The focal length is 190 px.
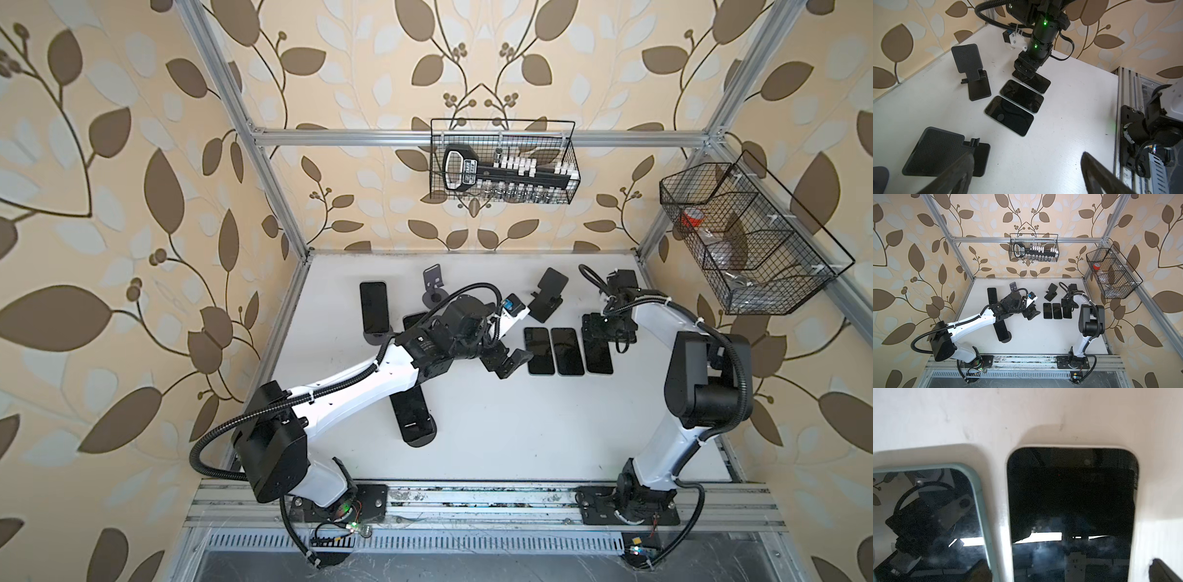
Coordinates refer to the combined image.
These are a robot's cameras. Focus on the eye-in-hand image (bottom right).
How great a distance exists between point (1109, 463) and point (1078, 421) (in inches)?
1.05

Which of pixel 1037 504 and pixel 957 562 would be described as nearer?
pixel 1037 504

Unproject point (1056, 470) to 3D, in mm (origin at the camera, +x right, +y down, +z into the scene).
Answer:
(16, -7, 101)

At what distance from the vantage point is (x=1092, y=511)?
0.105 m

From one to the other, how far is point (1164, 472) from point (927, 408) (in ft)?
0.437

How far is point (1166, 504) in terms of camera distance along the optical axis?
3.97 inches

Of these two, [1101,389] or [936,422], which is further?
[936,422]

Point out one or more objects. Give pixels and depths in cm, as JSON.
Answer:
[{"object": "phone", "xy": [1072, 502], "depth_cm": 10.6}]

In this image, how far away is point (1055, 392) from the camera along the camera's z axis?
0.094 m

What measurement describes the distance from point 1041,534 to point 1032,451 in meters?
0.046

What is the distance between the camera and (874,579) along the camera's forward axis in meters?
0.144

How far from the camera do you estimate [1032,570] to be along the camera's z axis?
12.5 cm

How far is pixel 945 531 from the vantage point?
12.4 centimetres

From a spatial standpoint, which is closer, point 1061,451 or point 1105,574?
point 1061,451

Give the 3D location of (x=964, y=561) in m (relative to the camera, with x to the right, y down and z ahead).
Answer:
(-0.035, 0.041, 0.129)

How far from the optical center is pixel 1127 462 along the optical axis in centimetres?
9.2

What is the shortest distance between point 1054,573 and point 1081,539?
0.090ft

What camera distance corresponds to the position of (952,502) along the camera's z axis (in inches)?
4.60
